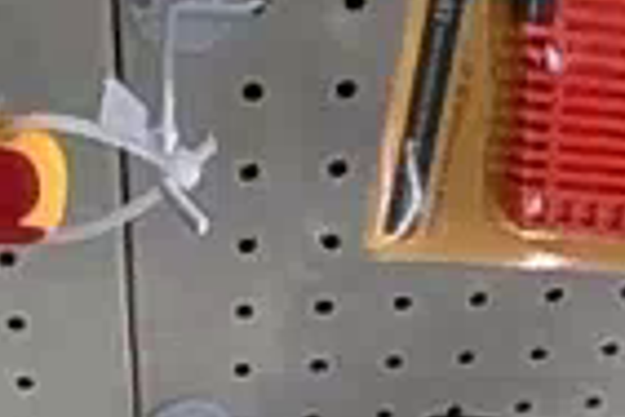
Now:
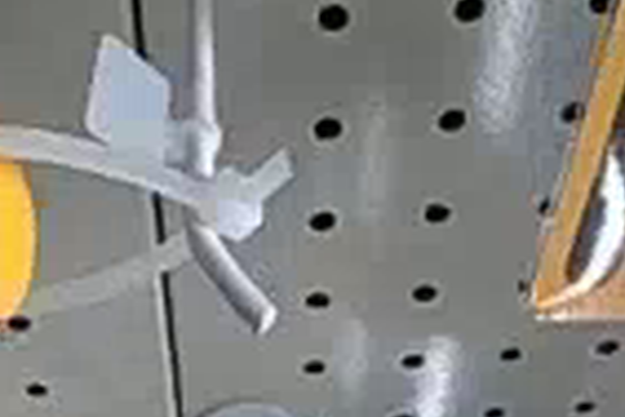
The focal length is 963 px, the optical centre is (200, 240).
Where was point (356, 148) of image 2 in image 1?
[270, 188]
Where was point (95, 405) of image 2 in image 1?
[70, 398]
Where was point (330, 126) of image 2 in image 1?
[251, 170]
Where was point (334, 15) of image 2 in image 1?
[253, 90]
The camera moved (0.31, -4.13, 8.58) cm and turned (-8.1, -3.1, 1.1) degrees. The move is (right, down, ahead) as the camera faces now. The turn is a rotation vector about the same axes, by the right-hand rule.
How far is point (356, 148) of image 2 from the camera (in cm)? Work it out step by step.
In image 1: (270, 188)
Lens distortion: small
With the camera's turn undone = (270, 188) rotated by (8.1, 3.1, -1.1) degrees = (322, 47)
Disparity in y = 47 - 148 = -101 px
Pixels from centre = 47 - 240 = -193 px
Depth = (focal length * move down - pixels from centre * move ahead) / disparity = (963 * (-4.13) - (-193) * 8.58) / (-101) = (-3977.19 - (-1655.94)) / (-101) = -2321.25 / (-101) = 23.0 cm
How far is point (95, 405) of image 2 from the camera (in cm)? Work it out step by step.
In image 1: (70, 398)
Lens distortion: small
With the camera's turn undone = (70, 398) rotated by (8.1, 3.1, -1.1) degrees = (126, 262)
Disparity in y = 262 - 405 = -143 px
Pixels from centre = 262 - 240 = 22 px
Depth = (focal length * move down - pixels from centre * move ahead) / disparity = (963 * (-4.13) - 22 * 8.58) / (-143) = (-3977.19 - 188.76) / (-143) = -4165.95 / (-143) = 29.1 cm
